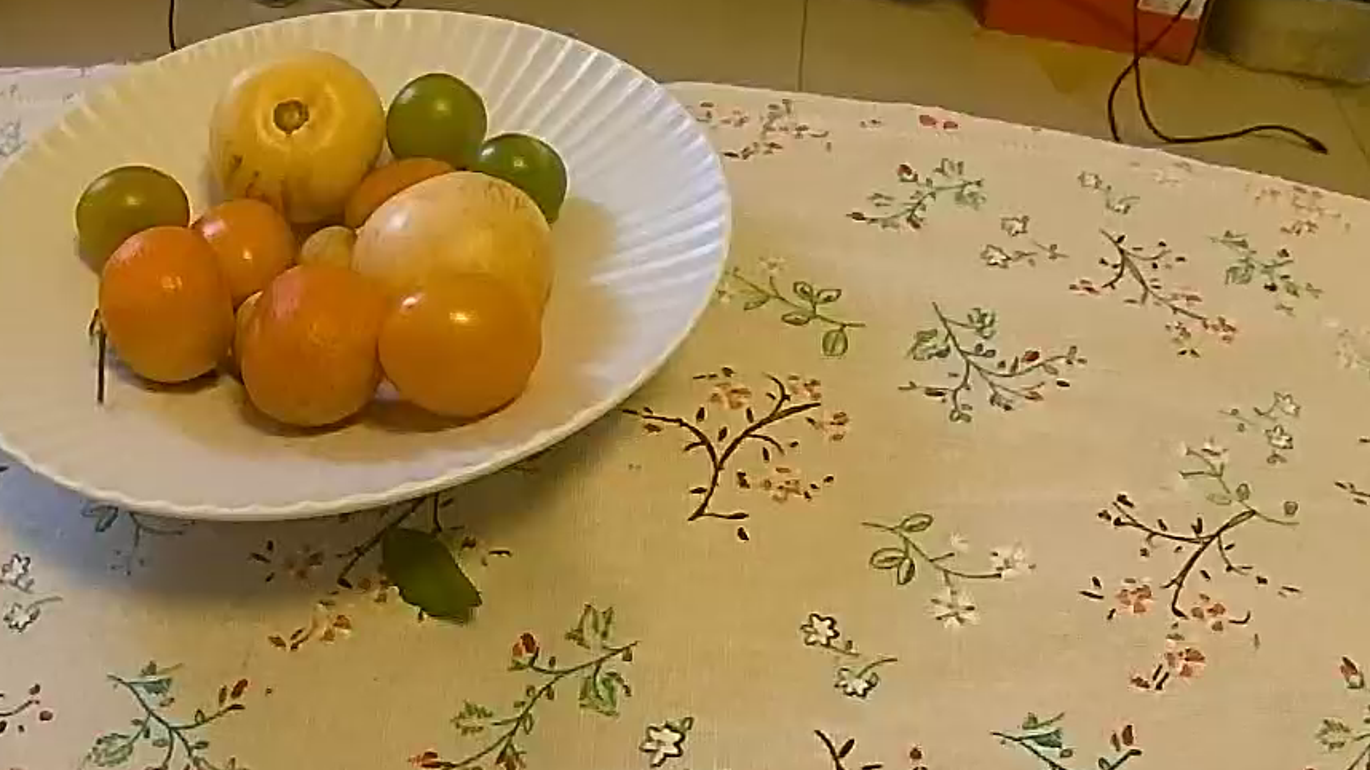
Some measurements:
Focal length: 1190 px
The floral cloth at pixel (x=1041, y=473) or the orange fruit at pixel (x=465, y=336), which one's closer? Tell me briefly. -> The closer one is the orange fruit.
is the orange fruit at pixel (x=465, y=336) thinner than 1.7 cm across -> Nope.
depth from camera for the white plate at pixel (x=642, y=229)
Tell me briefly. -> Around 30.3 cm.
